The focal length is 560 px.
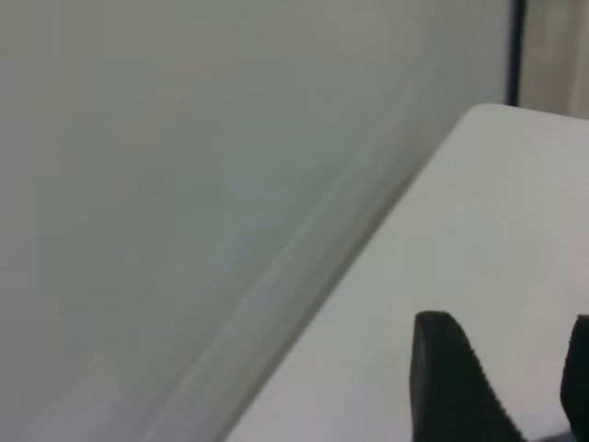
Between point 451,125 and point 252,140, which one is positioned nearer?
point 252,140

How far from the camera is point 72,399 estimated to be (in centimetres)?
48.1

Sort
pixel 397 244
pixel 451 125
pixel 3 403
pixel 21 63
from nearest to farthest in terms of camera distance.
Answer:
pixel 21 63 → pixel 3 403 → pixel 397 244 → pixel 451 125

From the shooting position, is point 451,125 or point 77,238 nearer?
point 77,238

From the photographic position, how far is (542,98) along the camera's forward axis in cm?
115.6

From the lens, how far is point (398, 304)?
2.039ft

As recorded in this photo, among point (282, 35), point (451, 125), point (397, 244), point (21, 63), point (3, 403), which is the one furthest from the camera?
point (451, 125)

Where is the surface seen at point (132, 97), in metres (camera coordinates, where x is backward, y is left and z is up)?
(-0.428, 0.127, 0.099)

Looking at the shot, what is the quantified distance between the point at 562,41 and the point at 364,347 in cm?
76.8

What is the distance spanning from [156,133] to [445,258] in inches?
14.10

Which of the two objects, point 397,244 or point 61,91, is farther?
point 397,244

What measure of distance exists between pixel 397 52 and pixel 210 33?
12.66 inches

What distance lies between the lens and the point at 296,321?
0.73 metres

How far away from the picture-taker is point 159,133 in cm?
45.9

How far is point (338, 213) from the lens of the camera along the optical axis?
2.387ft

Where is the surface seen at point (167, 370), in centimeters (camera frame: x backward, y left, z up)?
(-56.4, 13.2, -14.2)

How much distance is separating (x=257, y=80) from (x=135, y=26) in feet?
0.47

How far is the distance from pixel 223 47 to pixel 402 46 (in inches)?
12.50

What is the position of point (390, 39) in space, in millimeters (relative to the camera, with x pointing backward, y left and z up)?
(-693, -110, 231)

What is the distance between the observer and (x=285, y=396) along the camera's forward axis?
1.911 feet

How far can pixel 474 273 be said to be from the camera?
623mm

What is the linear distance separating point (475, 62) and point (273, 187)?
50.1 centimetres

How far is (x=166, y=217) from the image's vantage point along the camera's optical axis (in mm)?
495
